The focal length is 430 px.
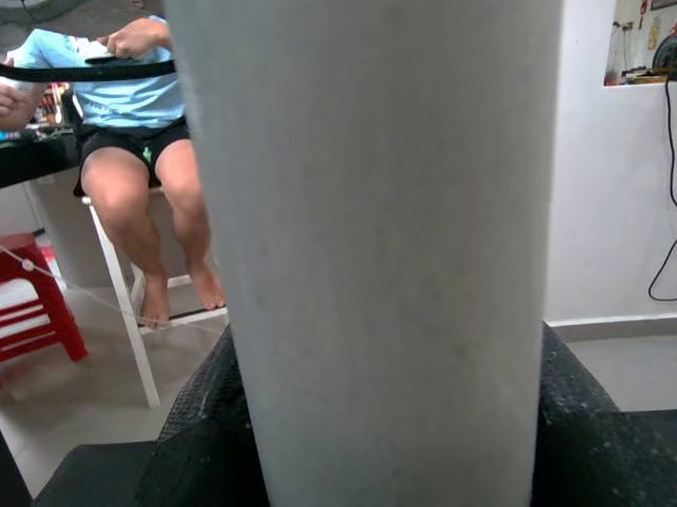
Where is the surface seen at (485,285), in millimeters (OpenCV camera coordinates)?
(21, 6, 62)

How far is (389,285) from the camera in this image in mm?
60

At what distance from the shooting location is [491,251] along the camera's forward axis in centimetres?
6.1

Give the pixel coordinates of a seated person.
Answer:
(136, 136)

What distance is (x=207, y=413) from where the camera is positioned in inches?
2.39

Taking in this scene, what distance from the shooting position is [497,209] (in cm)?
6.0

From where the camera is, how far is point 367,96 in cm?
5.5

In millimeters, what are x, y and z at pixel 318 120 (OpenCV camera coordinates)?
(-2, -16, 56)

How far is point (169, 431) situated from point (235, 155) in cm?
4.0

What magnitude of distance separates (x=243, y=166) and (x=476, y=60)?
0.03m

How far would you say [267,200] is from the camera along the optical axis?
61 millimetres

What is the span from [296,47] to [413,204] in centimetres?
2.5

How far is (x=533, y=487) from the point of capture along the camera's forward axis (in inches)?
2.50

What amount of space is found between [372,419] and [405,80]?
0.148 feet

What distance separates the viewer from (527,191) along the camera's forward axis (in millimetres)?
62
